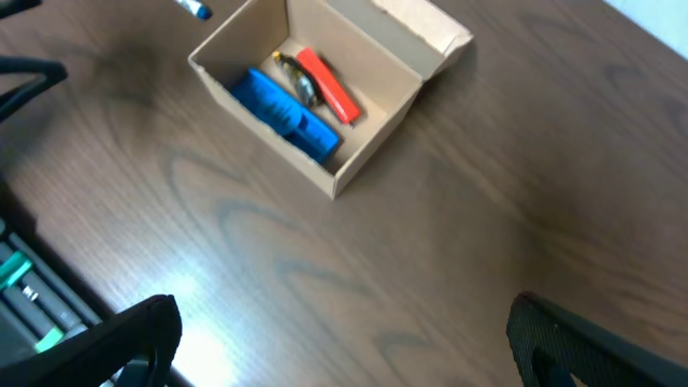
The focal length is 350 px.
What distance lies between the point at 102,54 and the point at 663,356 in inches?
30.25

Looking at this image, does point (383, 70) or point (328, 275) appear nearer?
point (383, 70)

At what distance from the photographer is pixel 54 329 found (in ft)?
1.167

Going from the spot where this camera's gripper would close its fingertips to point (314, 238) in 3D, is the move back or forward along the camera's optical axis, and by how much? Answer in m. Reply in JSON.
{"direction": "forward", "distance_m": 0.312}

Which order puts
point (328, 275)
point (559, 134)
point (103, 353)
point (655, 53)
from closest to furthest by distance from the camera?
point (103, 353) → point (328, 275) → point (559, 134) → point (655, 53)

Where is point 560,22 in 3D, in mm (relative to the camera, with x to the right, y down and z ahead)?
(307, -238, 483)

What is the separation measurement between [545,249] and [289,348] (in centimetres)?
32.2

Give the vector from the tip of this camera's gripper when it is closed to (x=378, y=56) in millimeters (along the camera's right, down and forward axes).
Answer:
(40, -175, 265)

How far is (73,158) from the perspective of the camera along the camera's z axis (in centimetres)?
41.2

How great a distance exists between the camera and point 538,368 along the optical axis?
8.1 cm

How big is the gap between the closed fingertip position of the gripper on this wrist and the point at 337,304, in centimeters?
31.3

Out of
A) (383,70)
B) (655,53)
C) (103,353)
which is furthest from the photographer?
(655,53)

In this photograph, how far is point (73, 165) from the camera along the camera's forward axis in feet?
1.345

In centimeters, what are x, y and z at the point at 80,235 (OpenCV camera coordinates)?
(-29.8, 5.0, 39.4)

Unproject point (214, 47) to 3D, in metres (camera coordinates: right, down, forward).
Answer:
(-0.128, -0.146, 0.352)

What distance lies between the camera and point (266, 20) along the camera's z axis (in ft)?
1.283

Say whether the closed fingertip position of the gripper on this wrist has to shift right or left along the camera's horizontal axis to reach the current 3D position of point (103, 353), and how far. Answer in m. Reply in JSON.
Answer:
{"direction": "left", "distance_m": 0.047}

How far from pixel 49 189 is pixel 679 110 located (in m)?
0.804

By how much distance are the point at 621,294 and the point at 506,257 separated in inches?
5.68

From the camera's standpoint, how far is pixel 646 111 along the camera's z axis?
46.2cm

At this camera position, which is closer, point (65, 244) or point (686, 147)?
point (65, 244)

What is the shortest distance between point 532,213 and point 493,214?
4.9 cm

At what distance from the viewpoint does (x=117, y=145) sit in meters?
0.417

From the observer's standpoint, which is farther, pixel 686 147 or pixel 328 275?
pixel 686 147

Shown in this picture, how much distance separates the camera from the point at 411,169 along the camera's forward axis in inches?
16.90

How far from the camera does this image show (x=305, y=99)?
1.363 feet

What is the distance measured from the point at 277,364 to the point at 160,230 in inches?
7.92
